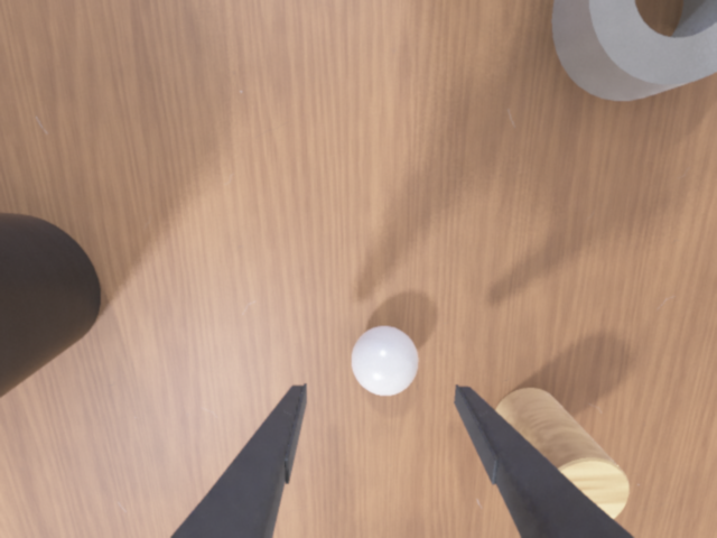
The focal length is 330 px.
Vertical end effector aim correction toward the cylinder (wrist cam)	down
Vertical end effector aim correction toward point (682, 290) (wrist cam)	up
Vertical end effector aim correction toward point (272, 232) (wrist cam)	up
